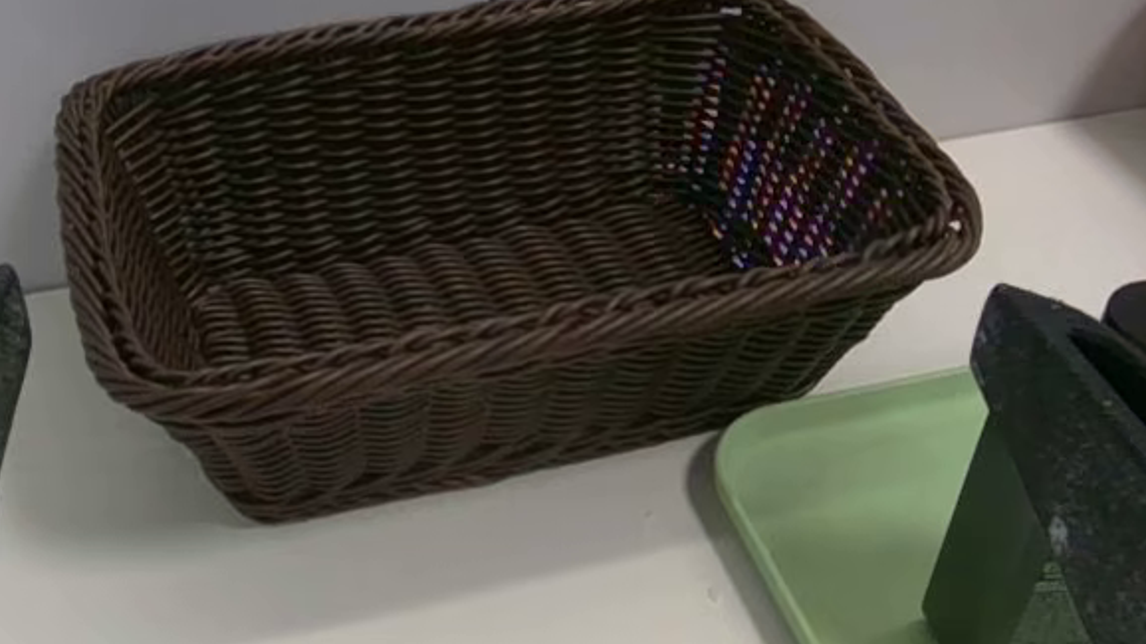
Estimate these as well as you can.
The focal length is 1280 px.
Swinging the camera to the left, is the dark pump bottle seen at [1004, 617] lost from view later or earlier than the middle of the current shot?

earlier

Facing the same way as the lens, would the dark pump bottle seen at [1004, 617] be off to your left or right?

right

